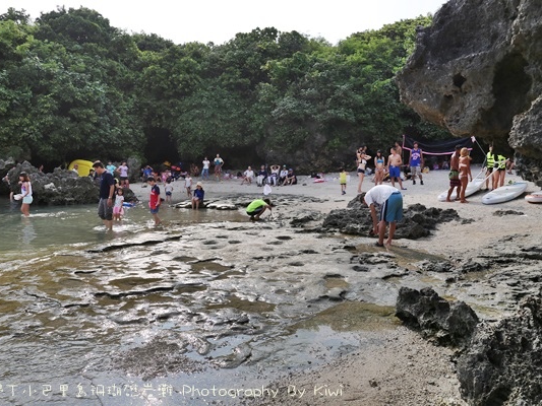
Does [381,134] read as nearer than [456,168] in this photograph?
No

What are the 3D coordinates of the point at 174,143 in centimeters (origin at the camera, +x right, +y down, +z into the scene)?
(-728, -448, 3294)

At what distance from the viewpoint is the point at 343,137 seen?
26.1 meters

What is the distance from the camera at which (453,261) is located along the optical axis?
24.8ft

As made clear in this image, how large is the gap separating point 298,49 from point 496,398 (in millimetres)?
31811

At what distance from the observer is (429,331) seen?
4324 mm

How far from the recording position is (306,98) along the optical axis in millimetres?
26476

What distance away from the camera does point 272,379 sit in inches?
144

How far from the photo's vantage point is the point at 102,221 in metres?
13.6

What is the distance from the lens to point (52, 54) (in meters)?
26.0

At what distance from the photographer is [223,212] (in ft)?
51.4

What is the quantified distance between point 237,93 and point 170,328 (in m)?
26.6

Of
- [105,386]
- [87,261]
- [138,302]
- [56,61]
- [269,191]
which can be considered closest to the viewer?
[105,386]

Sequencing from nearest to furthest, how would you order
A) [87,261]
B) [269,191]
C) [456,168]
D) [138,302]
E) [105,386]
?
[105,386], [138,302], [87,261], [456,168], [269,191]

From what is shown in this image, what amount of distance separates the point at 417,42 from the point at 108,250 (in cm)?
711

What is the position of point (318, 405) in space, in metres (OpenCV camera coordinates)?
(0.35, 1.48, 3.21)

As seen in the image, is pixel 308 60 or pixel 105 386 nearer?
pixel 105 386

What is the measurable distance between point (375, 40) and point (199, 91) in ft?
43.6

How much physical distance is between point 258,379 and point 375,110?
958 inches

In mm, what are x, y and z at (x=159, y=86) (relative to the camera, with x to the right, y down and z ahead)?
(-7560, -7864, 29542)

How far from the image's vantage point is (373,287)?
6.08 m

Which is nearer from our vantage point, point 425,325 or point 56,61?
point 425,325

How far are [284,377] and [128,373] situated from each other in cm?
133
